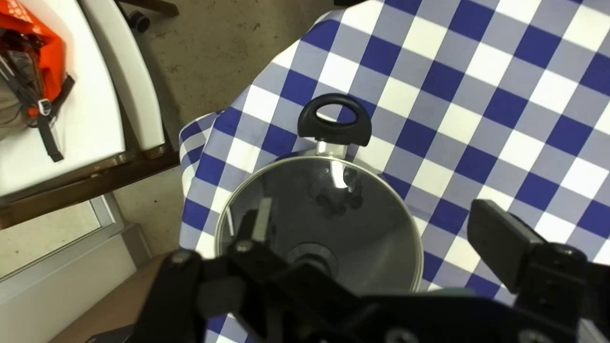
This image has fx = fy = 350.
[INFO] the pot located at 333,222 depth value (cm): 40.5
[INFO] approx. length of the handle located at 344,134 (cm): 7.7
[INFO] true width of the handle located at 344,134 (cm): 5.5
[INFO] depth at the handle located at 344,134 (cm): 38.6
